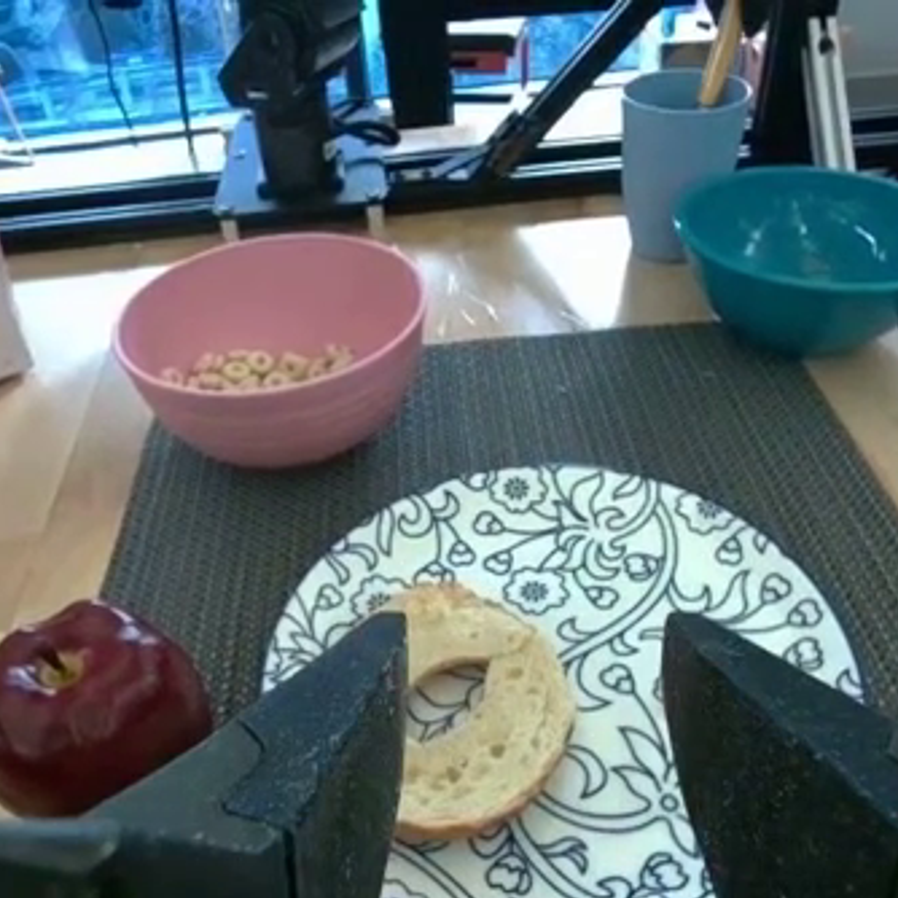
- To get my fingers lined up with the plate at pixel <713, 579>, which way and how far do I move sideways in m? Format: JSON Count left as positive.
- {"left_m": -0.095}
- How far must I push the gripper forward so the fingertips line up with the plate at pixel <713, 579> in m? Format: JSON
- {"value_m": 0.224}
